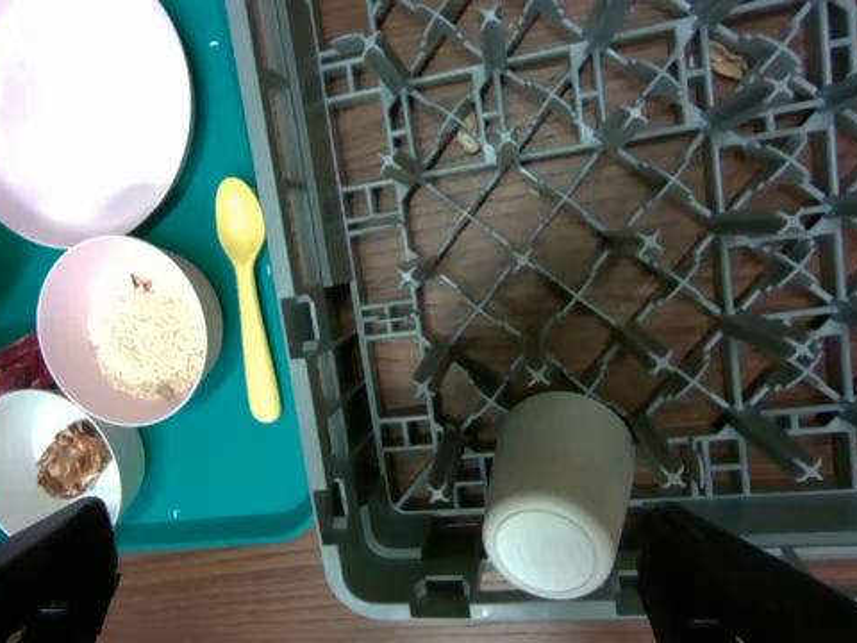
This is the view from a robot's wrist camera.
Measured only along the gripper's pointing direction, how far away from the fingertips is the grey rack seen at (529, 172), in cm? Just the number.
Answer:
25.7
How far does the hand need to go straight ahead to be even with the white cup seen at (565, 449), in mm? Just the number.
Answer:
152
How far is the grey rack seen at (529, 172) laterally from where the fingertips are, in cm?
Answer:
8.4 right
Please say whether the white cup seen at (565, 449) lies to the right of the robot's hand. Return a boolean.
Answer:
True
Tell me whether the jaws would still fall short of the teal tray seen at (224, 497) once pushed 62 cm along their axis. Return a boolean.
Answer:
False
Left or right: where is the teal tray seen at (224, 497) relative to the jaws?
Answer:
left
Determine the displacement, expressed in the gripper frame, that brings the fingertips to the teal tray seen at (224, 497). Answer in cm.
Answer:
10.9 left, 21.6 down and 25.0 forward
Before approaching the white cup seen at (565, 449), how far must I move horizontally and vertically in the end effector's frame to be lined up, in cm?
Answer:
8.9 right and 9.8 down
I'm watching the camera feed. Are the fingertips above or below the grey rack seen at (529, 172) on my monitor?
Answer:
Below
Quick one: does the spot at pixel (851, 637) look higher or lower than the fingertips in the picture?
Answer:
Lower
